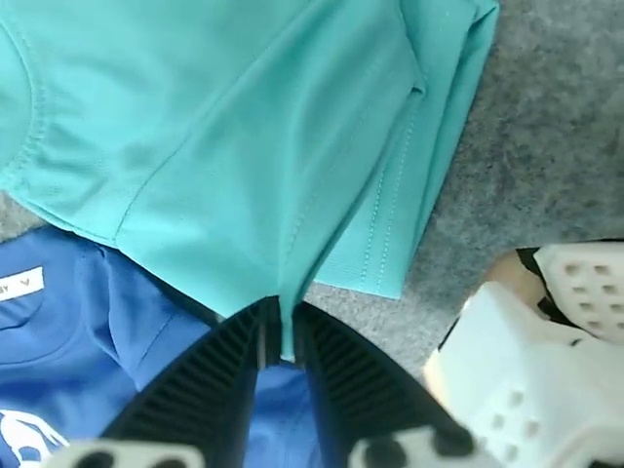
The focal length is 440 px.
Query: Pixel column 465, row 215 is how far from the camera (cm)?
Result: Maybe 17.7 cm.
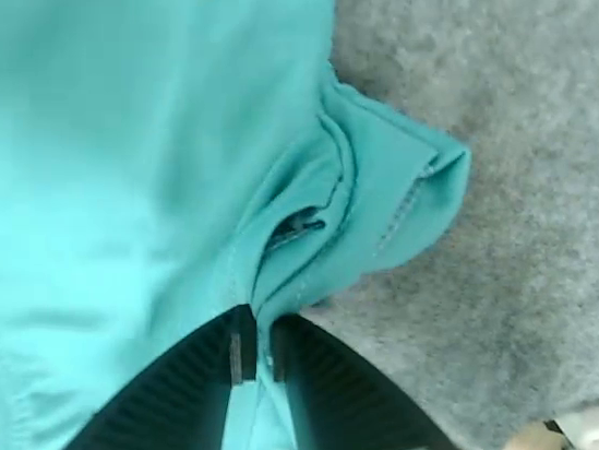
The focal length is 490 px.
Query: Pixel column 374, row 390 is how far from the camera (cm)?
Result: Maybe 9.8 cm.
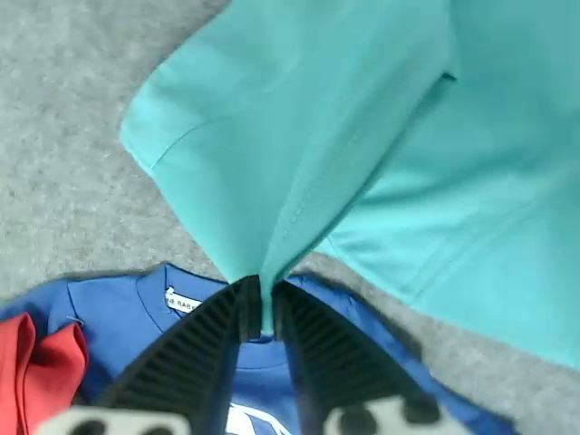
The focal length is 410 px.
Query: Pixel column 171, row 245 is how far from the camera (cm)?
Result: Maybe 26.9 cm.
